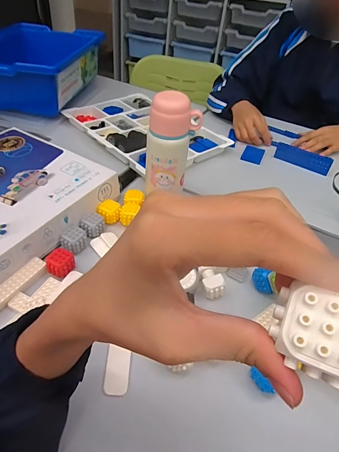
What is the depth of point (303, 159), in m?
0.746
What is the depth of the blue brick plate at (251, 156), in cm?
77.8
